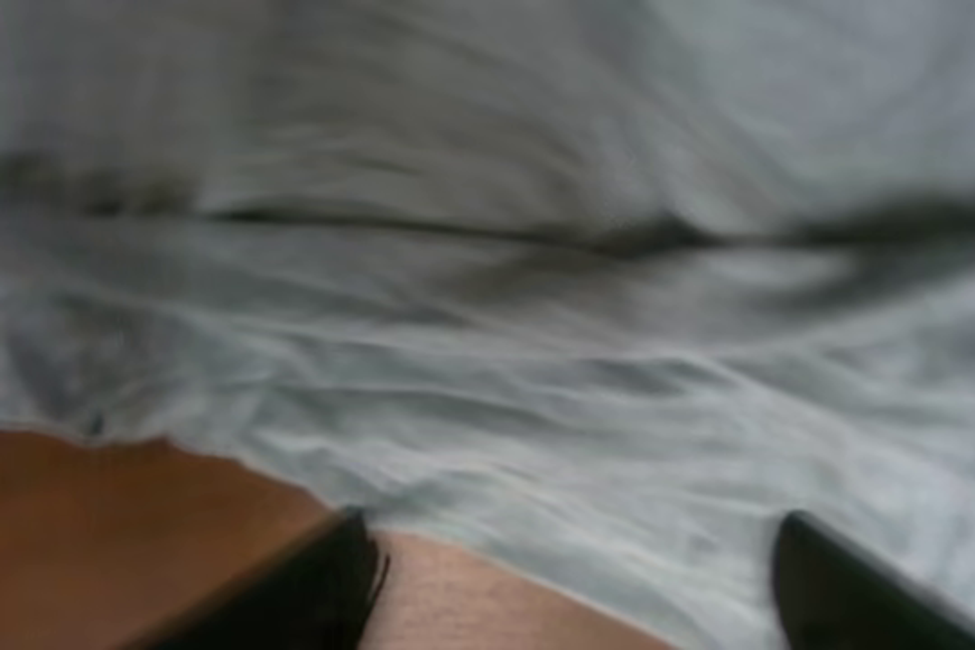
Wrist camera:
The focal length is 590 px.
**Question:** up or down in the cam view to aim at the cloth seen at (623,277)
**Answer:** Up.

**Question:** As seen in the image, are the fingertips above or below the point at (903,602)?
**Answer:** Above.

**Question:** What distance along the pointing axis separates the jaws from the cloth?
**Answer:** Around 8.8 centimeters.

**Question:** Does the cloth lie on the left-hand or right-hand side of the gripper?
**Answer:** Right.

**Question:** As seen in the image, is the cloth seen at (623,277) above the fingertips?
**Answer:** Yes.

